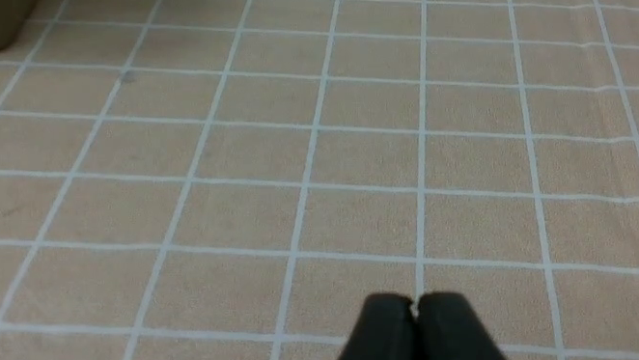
The range from the camera to pixel (x=405, y=140) is 382 mm.
Measured from the camera, pixel (x=520, y=71) is 420 mm away.
From the viewpoint of this photo, pixel (x=432, y=76) is 419 mm away.
The front-to-back separation from pixel (x=509, y=221) back to pixel (x=30, y=100) is 65 mm.
Measured from the camera, pixel (x=622, y=25) is 451 mm away.
Pixel (x=599, y=249) appears at a camera distance of 328 mm.
